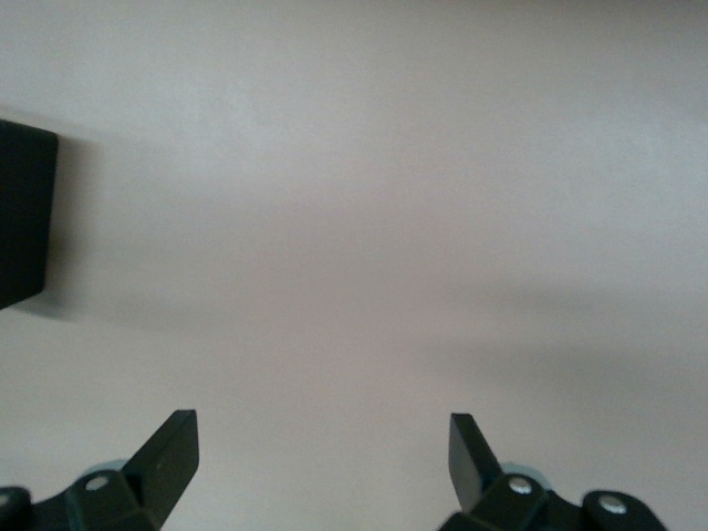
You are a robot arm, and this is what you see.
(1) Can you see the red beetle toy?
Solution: no
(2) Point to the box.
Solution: column 22, row 216
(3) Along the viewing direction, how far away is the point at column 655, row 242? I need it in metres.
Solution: 0.510
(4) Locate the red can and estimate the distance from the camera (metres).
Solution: not in the image
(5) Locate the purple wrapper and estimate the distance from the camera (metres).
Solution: not found
